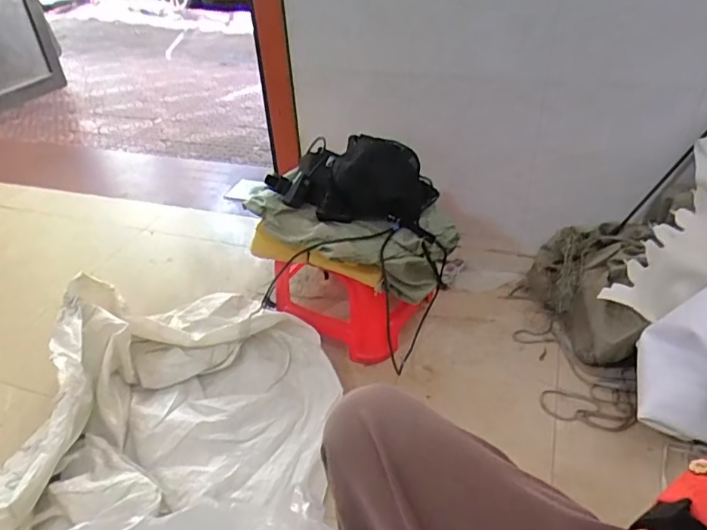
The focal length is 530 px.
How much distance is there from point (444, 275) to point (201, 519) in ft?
3.13

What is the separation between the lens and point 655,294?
105.6 cm

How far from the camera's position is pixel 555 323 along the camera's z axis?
4.064 ft

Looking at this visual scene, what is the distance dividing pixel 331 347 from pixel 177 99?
1916mm

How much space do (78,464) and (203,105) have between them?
1.95m

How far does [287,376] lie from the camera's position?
1.08 m

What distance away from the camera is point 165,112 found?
246.7 cm

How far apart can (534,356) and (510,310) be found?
16.7cm

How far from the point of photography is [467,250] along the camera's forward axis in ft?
4.71

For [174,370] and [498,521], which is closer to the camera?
[498,521]

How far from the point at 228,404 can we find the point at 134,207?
2.906ft

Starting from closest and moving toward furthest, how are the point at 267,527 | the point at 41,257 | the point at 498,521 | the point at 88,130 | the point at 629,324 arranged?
1. the point at 498,521
2. the point at 267,527
3. the point at 629,324
4. the point at 41,257
5. the point at 88,130

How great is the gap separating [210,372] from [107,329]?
21.7 cm

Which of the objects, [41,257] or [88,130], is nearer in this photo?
[41,257]

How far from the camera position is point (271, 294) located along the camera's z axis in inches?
46.68

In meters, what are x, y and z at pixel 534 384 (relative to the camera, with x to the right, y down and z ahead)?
(0.373, 0.247, 1.084)

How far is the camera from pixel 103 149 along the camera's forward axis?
7.108ft

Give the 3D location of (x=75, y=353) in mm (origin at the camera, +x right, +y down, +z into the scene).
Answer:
(-502, 160, 951)

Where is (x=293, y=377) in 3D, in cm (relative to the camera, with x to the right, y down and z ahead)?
(-12.3, 23.0, 107.8)

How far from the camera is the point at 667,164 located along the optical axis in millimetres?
1496

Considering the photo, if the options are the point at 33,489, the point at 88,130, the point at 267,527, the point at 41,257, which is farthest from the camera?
the point at 88,130

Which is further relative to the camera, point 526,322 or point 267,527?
point 526,322

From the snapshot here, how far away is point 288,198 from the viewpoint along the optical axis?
41.70 inches
